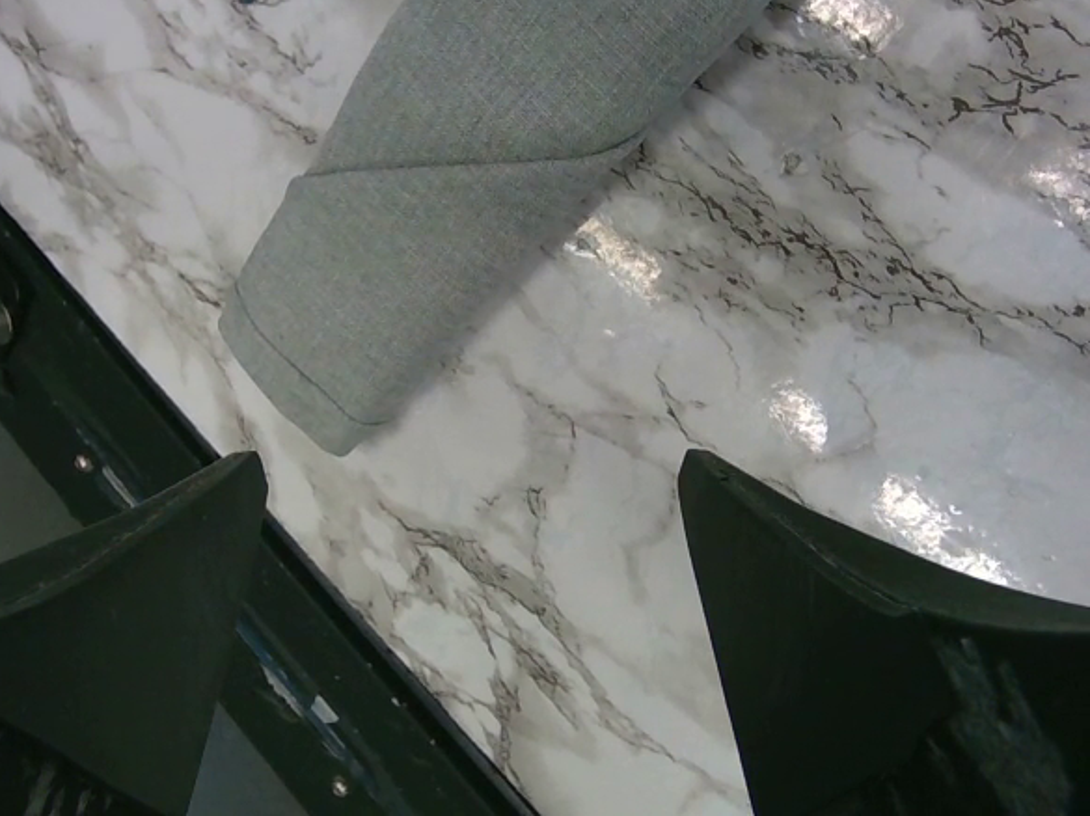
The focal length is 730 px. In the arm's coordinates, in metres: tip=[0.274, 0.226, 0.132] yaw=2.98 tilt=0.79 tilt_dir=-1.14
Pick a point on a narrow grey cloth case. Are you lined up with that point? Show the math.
Narrow grey cloth case: at (541, 41)
Spot straight below the gripper: (649, 356)
Error right in the image ≈ -0.025 m
Error up in the image ≈ 0.097 m
Image right, in the arm's axes = (cos(yaw), sin(yaw)) = (cos(2.98), sin(2.98)) = (-0.987, 0.161)
Image up, in the arm's axes = (-sin(yaw), cos(yaw)) = (-0.161, -0.987)
Move = error right × image right + error up × image up = -0.025 × (-0.987, 0.161) + 0.097 × (-0.161, -0.987) = (0.009, -0.100) m
Goal = tip + move = (0.274, 0.226) + (0.009, -0.100) = (0.283, 0.126) m
Length of the move = √(0.009² + (-0.100)²) = 0.100 m
Lined up (within 0.02 m)? 0.100 ≥ 0.02, so no
